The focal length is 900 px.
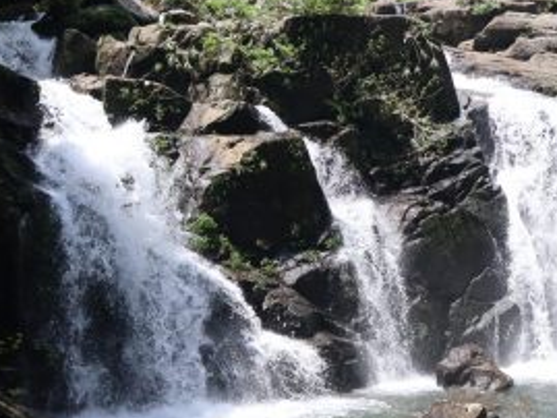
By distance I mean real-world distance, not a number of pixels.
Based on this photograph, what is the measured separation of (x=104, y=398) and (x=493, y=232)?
26.4 feet

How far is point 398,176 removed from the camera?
1846 cm

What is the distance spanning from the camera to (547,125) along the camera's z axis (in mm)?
19221

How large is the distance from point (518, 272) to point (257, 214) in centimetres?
531

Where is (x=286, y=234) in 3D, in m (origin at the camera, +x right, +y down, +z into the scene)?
(0.17, 0.48, 16.89)

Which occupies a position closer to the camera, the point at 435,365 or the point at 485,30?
the point at 435,365

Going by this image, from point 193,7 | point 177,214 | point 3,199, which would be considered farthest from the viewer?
point 193,7

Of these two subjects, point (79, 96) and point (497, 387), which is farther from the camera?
point (79, 96)

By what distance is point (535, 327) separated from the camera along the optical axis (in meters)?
17.0

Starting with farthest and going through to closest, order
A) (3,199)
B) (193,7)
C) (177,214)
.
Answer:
(193,7), (177,214), (3,199)

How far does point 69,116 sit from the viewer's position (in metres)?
18.2

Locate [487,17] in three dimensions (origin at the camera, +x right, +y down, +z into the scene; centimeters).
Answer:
(657, -604, 2755)

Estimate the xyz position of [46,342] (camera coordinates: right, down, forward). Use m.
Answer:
(-3.52, 2.04, 14.36)

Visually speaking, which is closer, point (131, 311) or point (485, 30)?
point (131, 311)

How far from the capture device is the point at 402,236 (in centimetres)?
1724

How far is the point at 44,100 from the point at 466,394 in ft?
33.0

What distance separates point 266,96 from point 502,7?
39.0 ft

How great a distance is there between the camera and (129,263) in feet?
51.3

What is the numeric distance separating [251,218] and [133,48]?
569 cm

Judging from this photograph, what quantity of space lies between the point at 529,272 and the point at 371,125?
15.0 ft

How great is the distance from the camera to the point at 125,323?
15141 mm

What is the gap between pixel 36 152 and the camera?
55.2ft

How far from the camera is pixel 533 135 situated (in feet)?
63.0
